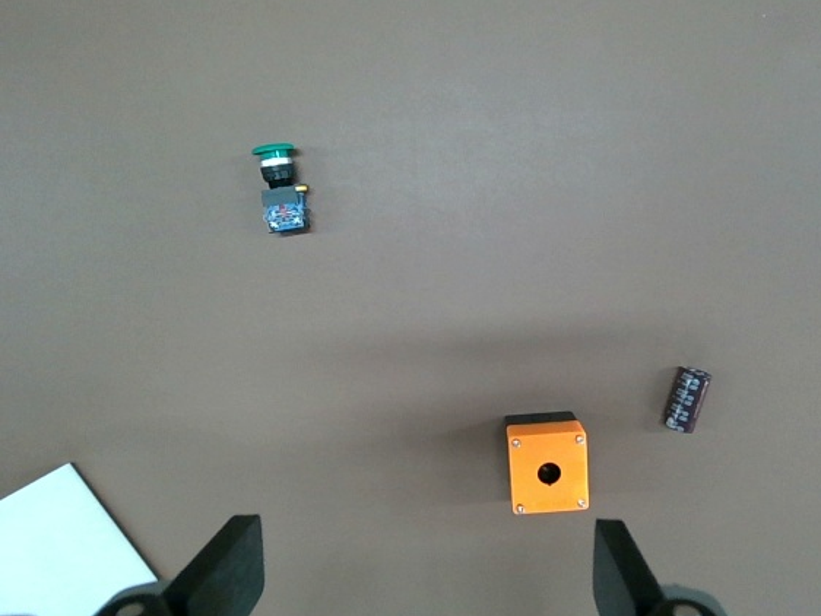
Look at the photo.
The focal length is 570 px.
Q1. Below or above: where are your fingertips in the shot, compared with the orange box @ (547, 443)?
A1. The fingertips appear below the orange box @ (547, 443) in the shot.

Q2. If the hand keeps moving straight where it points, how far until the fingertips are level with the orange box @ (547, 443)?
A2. Along where the gripper points, the separation between its tips and the orange box @ (547, 443) is 34.9 centimetres.

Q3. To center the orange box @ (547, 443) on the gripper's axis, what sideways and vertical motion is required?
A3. The in-plane displacement from the gripper axis to the orange box @ (547, 443) amounts to 8.4 centimetres to the right and 8.7 centimetres down.

